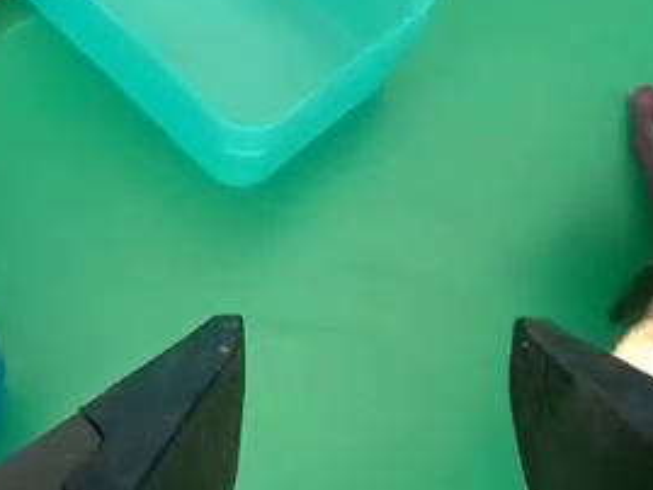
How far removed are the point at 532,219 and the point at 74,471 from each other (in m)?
0.34

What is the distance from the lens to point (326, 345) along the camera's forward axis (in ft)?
1.10

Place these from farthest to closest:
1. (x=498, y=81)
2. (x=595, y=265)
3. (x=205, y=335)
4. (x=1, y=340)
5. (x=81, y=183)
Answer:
(x=498, y=81) > (x=595, y=265) > (x=81, y=183) > (x=1, y=340) > (x=205, y=335)

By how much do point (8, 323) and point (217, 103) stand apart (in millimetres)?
138

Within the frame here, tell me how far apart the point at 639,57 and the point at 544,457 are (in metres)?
0.39

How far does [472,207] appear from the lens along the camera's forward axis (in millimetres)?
375

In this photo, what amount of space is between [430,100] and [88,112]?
16.7 cm

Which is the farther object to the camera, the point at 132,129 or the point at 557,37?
the point at 557,37

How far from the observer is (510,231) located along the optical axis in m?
0.37

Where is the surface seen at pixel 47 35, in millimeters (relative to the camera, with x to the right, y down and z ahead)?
(-135, -102, 369)

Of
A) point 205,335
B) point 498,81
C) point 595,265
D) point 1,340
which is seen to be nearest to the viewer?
point 205,335

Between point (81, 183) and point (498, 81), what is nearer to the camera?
point (81, 183)

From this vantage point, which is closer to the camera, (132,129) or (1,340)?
(1,340)

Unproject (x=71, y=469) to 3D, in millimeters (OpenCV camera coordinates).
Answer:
(-21, 18, 63)

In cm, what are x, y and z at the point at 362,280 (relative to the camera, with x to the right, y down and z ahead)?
(1.6, 1.5, 35.0)

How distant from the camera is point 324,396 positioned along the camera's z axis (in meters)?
0.33

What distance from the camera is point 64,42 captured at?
14.54 inches

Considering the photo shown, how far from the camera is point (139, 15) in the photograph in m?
0.38

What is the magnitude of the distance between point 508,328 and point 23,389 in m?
0.21

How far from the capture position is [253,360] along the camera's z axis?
0.33 meters

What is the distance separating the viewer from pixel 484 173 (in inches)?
15.14

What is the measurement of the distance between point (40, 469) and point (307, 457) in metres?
0.26

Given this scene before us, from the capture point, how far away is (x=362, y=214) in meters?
0.36
